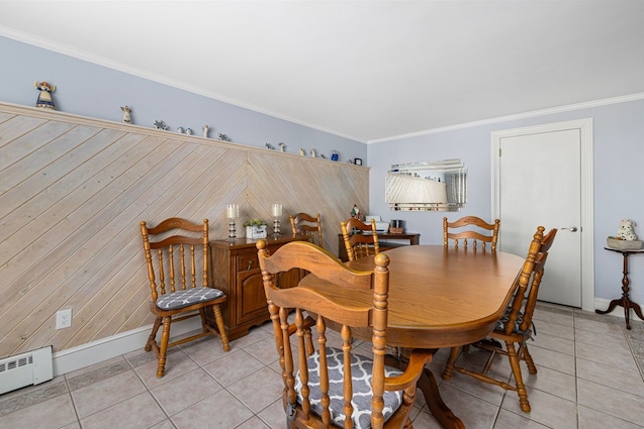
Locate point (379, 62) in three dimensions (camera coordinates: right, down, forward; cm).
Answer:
(46, -122, 218)

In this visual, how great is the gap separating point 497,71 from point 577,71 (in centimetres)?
67

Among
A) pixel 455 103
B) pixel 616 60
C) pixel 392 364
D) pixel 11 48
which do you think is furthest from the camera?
pixel 455 103

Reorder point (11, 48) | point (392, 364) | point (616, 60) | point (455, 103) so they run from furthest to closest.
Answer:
1. point (455, 103)
2. point (616, 60)
3. point (11, 48)
4. point (392, 364)

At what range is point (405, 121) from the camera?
3717mm

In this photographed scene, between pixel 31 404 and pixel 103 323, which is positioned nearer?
pixel 31 404

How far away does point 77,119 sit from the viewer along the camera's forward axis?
200cm

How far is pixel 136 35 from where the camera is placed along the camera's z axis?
73.3 inches

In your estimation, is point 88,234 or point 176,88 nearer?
point 88,234

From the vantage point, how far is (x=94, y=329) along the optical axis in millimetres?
2092

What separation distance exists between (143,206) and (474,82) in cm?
317

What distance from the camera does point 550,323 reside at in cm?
276

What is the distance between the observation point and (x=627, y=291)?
276 centimetres

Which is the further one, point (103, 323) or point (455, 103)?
point (455, 103)

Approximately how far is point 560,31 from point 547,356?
2.36 meters

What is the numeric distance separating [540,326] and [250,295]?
2849 millimetres

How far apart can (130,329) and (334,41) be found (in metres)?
2.76

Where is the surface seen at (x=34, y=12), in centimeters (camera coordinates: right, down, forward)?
(-175, -123, 165)

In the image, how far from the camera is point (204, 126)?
2.74 metres

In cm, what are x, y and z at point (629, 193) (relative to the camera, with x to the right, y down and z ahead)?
(321, -22, 286)

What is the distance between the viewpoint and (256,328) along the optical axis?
2.69m

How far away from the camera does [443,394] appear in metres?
1.75

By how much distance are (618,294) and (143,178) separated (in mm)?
4873
